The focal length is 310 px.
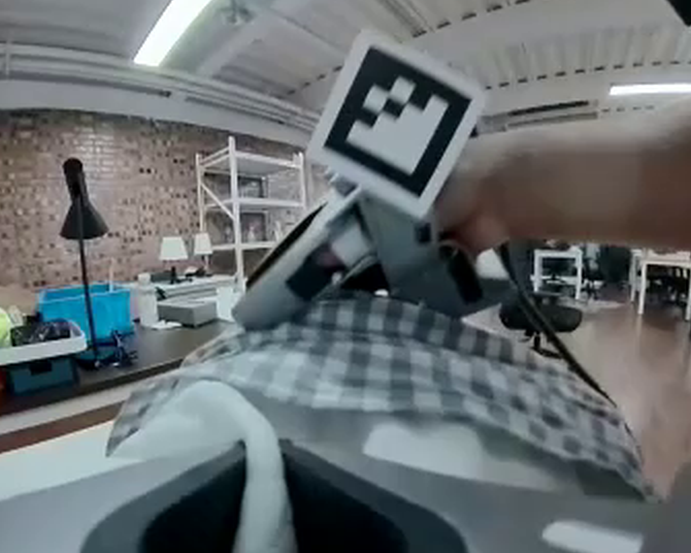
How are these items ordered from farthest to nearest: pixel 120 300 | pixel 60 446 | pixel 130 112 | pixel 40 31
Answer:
pixel 130 112, pixel 40 31, pixel 120 300, pixel 60 446

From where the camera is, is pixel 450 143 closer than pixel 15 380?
Yes

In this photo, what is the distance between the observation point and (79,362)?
55.7 cm

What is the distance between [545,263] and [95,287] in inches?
255.58

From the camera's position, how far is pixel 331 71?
331.1 cm

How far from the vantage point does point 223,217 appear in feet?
10.382

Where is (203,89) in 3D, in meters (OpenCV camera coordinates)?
(-1.252, -1.822, 2.520)

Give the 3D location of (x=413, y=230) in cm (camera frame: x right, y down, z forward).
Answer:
(3.3, -2.2, 15.4)

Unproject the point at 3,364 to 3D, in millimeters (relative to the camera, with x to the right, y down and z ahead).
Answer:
(-615, 164, 340)

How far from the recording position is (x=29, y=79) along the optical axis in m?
1.500

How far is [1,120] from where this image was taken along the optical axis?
4.507ft

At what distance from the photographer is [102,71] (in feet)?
5.694

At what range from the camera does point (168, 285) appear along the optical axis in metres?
2.001

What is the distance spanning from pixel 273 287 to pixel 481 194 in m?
0.128

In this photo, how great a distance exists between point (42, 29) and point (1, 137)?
3.154 ft

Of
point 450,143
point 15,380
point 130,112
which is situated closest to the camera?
point 450,143

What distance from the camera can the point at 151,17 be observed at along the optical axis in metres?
1.774

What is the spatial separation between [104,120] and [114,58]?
0.639 meters

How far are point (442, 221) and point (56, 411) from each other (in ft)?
2.419

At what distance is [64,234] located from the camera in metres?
0.605

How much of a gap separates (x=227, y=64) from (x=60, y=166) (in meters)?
1.960

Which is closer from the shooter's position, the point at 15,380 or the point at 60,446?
the point at 60,446
